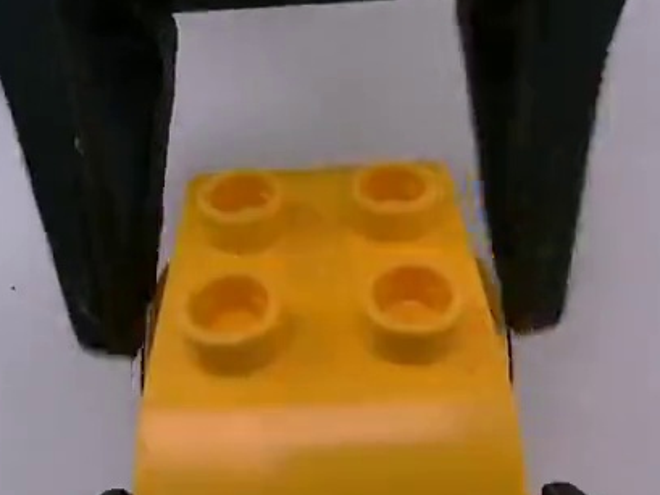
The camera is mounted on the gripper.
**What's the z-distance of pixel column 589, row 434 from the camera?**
11.5 cm

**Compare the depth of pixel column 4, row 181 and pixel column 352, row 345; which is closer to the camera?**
Pixel column 352, row 345

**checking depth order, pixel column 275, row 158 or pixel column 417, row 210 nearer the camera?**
Pixel column 417, row 210

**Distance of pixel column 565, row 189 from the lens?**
7.9 cm

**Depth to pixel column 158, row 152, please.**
10.9 cm

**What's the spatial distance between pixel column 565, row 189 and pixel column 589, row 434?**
5.9 cm

